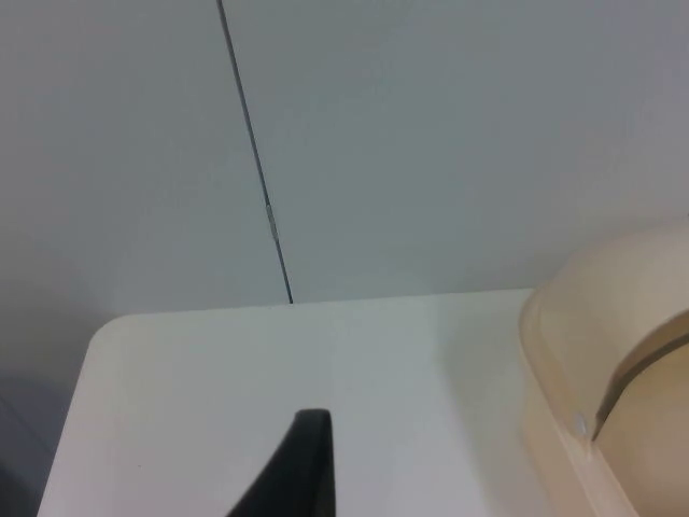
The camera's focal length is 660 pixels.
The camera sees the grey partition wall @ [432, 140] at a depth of 55.8 centimetres.
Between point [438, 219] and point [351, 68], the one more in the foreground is point [351, 68].
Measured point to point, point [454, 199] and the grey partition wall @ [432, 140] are 7.4 centimetres apart.
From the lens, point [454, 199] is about 61.1 centimetres away.
